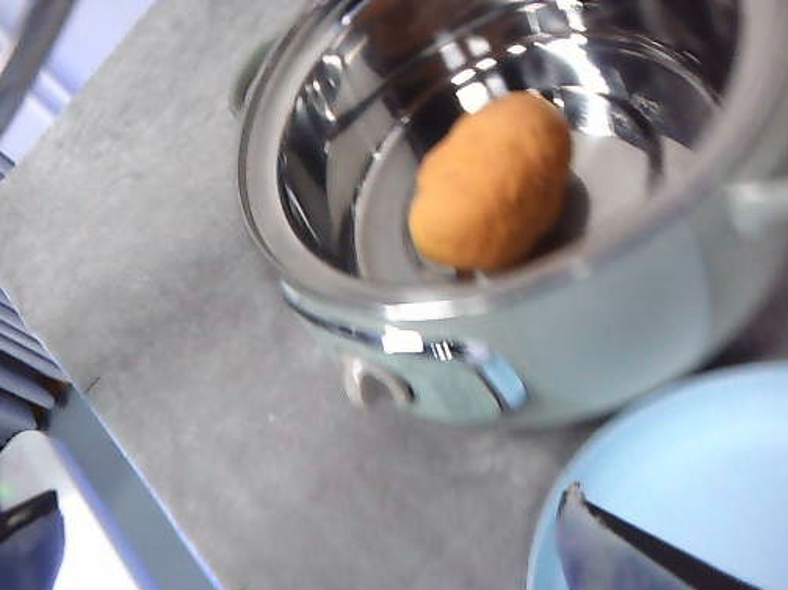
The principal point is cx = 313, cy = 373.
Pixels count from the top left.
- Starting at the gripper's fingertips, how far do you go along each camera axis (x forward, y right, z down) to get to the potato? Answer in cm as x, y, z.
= 17.5, 7.9, -11.1
